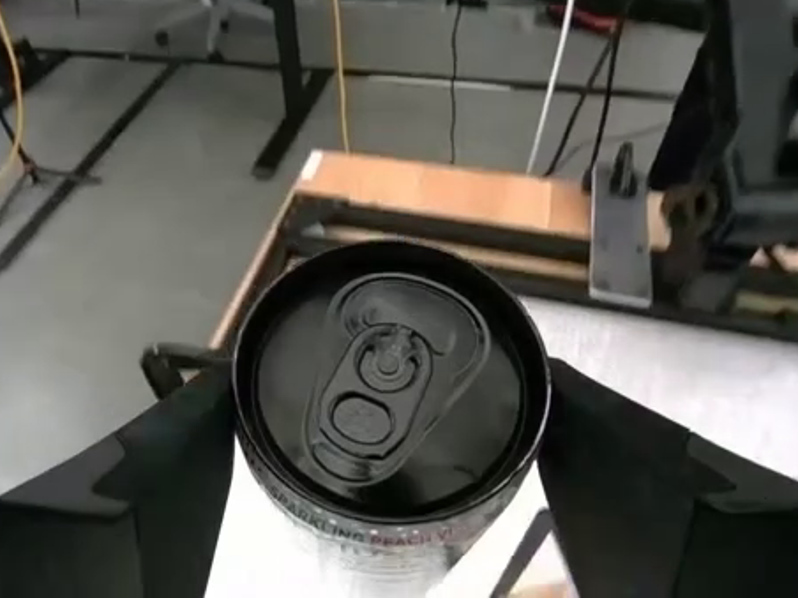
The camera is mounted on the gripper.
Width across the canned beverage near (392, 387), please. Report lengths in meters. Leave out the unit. 0.053
